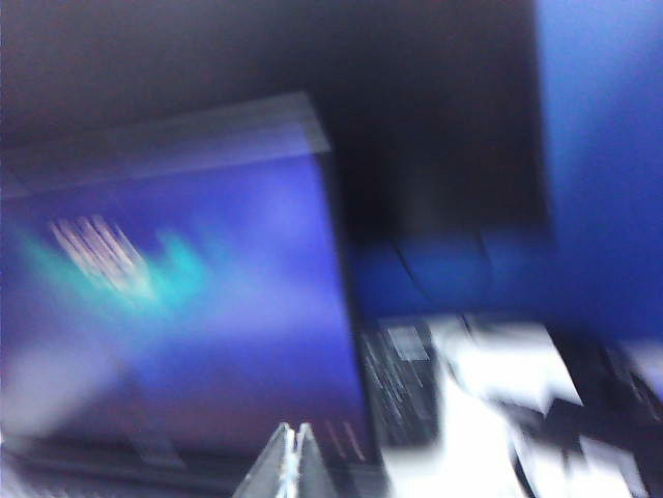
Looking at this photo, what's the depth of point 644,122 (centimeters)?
49.0 centimeters
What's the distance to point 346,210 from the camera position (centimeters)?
44.5 centimeters
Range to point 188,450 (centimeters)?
38.1 centimeters
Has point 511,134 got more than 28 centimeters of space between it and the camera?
yes
